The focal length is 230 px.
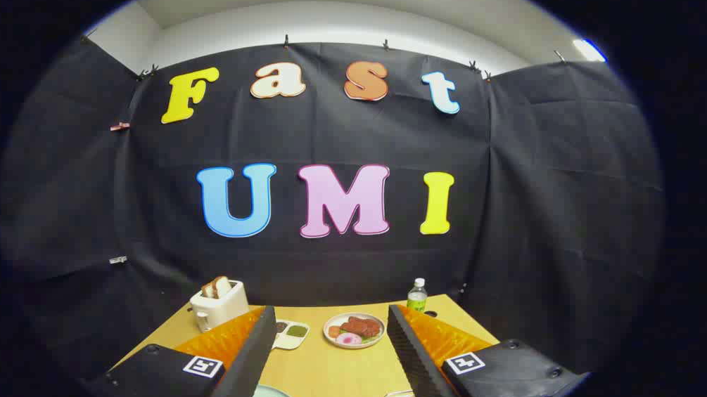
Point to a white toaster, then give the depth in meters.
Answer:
(219, 303), 0.548 meters

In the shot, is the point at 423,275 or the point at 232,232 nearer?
the point at 232,232

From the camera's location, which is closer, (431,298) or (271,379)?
(271,379)

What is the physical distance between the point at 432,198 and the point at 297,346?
846 mm

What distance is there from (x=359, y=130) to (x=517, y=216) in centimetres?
83.3

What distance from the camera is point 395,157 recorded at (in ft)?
3.10

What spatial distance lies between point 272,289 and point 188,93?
114.4 centimetres

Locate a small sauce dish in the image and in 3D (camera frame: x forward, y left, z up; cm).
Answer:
[290, 334], at (60.6, 19.9, -50.4)

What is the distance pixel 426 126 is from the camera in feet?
3.17

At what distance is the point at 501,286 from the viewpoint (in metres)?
0.86

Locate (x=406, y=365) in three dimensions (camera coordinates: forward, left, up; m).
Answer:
(0.084, -0.030, -0.095)

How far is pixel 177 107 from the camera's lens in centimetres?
77.6

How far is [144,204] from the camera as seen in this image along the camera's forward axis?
2.505 ft

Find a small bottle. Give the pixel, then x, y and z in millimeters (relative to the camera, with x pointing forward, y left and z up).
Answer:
(418, 296), at (633, -207, -339)

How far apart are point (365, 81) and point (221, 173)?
769 millimetres

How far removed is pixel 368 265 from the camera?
936 mm

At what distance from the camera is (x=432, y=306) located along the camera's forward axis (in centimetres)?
81.2

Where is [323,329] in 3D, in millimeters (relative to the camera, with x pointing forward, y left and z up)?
(628, 88, -483)

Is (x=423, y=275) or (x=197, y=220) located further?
(x=423, y=275)

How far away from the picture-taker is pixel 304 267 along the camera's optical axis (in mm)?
894
